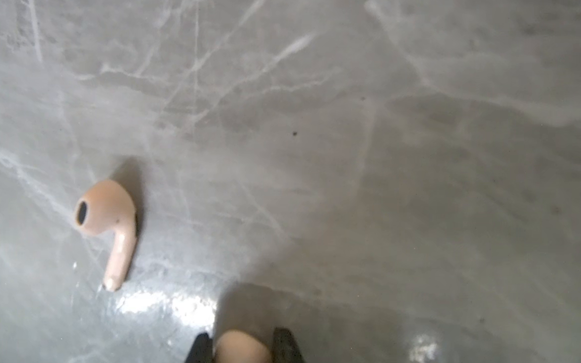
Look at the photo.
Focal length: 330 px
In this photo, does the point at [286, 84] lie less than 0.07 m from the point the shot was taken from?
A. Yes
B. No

B

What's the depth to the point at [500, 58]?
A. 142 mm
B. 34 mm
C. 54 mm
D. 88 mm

D

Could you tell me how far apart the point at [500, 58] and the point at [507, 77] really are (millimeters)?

5 mm.

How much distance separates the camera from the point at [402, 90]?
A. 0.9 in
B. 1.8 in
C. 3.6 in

C

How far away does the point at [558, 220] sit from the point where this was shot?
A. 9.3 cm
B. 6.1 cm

A

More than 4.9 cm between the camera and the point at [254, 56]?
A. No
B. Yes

B

